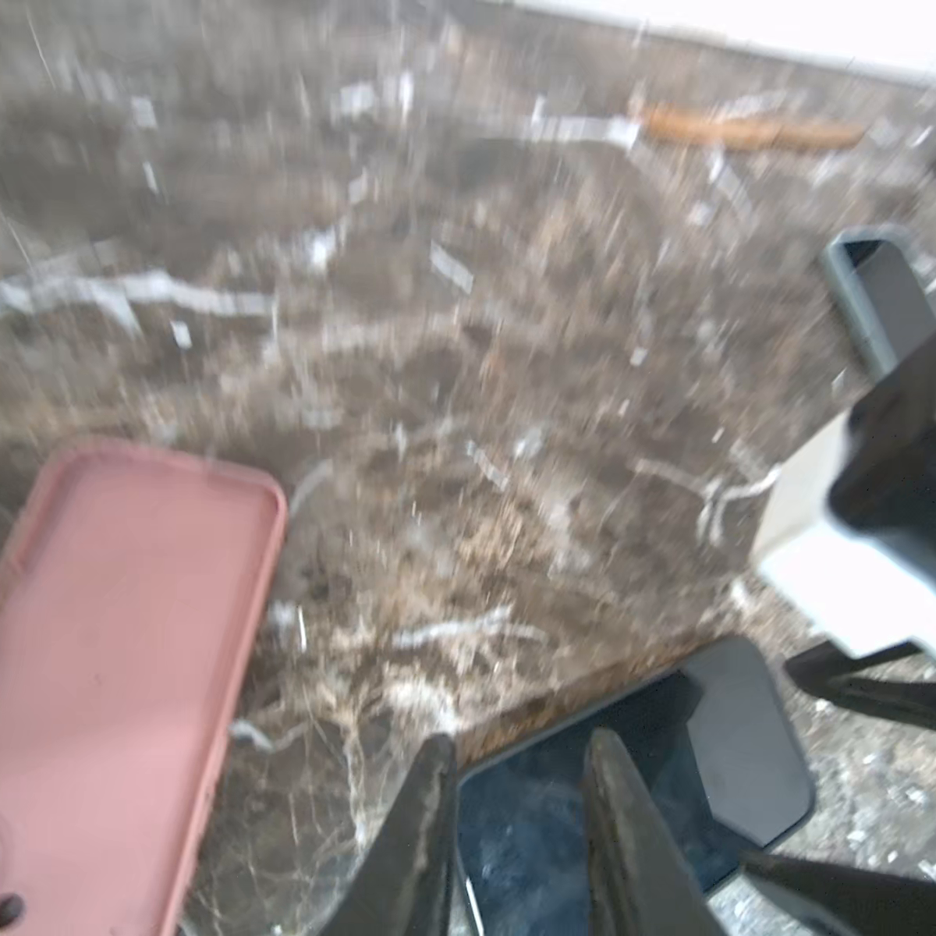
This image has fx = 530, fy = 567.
As a diptych made by cutting this image in two, which panel omits the black phone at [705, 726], left or right? left
To bring the black phone and the gripper together by moving only the gripper, which way should it go in the camera view: right or left? right
